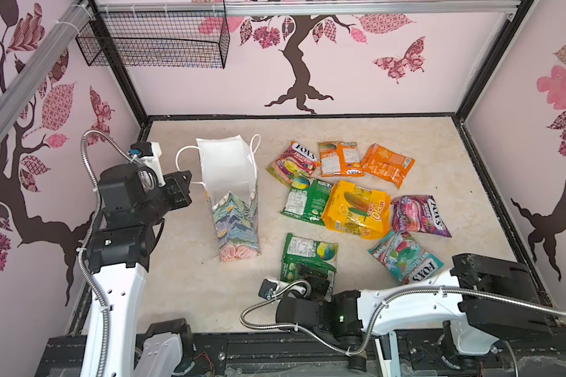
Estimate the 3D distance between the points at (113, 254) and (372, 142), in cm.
87.8
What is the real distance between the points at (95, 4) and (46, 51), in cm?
24.7
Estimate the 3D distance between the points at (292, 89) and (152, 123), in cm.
52.0
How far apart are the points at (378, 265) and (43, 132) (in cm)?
87.7
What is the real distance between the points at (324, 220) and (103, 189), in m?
0.586
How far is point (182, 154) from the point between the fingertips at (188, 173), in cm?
5.6
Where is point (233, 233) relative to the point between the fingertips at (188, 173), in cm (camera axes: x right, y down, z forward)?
8.7, 15.3, 7.9
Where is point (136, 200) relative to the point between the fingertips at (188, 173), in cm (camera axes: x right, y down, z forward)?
-2.5, 2.8, -19.4
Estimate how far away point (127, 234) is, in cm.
50.3
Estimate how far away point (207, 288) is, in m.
0.861
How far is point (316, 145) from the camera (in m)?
1.152
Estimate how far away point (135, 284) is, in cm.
47.3
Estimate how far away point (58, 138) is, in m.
0.818
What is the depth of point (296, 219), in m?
0.947
